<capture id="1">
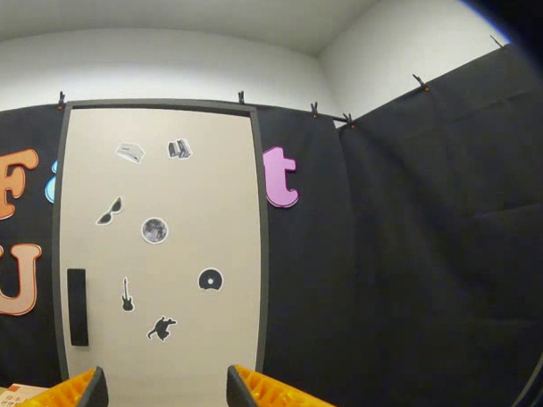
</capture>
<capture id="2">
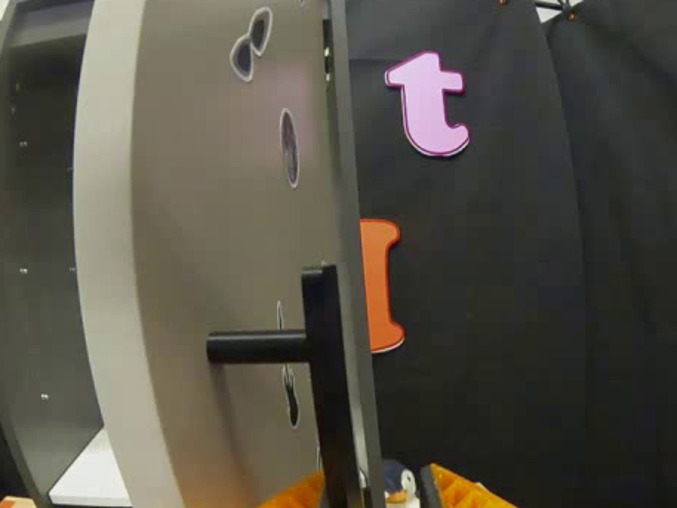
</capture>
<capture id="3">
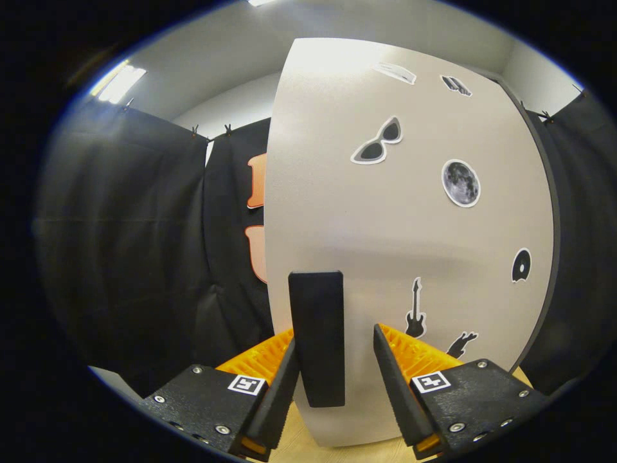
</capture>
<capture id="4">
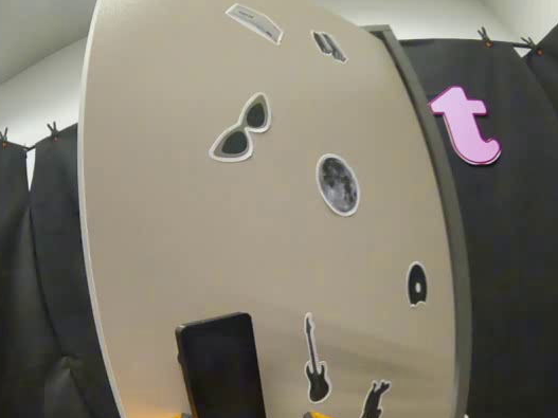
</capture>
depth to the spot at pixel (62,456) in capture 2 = 18.8in
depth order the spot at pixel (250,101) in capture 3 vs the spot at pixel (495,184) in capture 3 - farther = the spot at pixel (250,101) in capture 3
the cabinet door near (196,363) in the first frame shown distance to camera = 16.9in
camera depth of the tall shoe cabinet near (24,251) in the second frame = 19.0in
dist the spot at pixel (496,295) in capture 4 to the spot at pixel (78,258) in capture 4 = 52.9in
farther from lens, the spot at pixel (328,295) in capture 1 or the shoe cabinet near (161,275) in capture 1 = the spot at pixel (328,295) in capture 1
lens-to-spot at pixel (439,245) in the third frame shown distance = 6.0in
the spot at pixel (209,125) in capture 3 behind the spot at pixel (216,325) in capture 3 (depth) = 15.1in
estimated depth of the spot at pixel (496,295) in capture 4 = 33.7in
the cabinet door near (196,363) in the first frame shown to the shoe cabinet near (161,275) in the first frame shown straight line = 7.8in
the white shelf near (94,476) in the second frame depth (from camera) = 18.2in
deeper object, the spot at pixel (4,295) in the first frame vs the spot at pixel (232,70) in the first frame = the spot at pixel (232,70) in the first frame
